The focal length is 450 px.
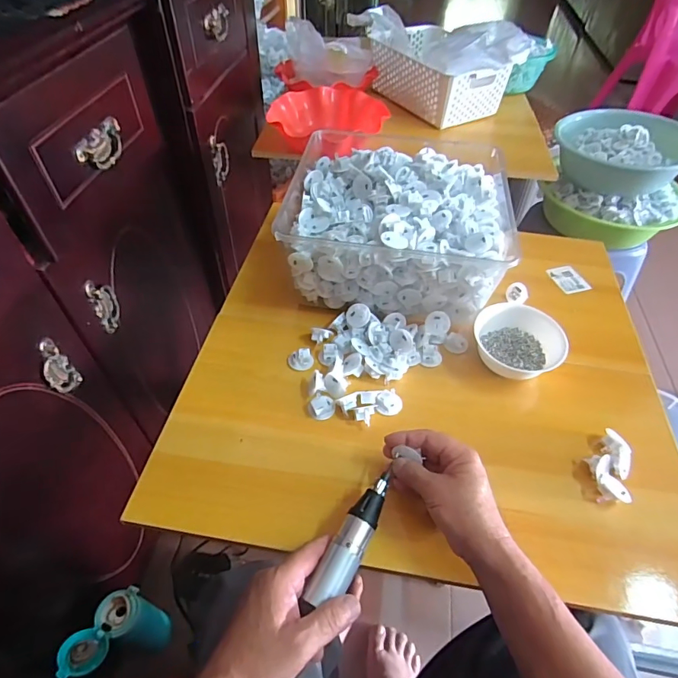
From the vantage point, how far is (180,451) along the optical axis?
0.499 meters

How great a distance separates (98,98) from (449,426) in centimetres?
56.6

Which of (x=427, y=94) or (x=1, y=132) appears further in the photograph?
(x=427, y=94)

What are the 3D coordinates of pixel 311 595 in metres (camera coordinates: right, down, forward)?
(-0.024, 0.222, 0.385)

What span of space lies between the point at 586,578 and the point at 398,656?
18.24 inches

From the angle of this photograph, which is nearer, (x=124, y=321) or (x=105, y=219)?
(x=105, y=219)

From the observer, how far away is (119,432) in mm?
690

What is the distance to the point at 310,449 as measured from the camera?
20.16 inches

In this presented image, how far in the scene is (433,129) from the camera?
0.926 m

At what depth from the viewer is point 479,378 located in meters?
0.591

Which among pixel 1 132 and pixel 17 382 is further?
pixel 17 382

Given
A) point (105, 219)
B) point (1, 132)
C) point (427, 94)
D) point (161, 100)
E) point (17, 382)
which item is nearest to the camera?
point (1, 132)

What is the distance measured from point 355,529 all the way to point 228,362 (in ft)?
0.906

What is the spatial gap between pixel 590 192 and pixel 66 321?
40.90 inches

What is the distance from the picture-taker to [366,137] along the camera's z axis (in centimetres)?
76.8

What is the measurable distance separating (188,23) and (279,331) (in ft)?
1.510

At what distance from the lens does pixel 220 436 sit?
1.698ft

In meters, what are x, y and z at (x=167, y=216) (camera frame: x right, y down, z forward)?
(-0.283, -0.202, 0.739)

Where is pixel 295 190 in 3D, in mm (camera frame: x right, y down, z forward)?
(-62, -209, 627)

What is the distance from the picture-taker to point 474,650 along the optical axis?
0.500m

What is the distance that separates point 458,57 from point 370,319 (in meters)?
0.589

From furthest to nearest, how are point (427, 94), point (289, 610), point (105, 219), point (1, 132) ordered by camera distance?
1. point (427, 94)
2. point (105, 219)
3. point (1, 132)
4. point (289, 610)

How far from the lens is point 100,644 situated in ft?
2.042
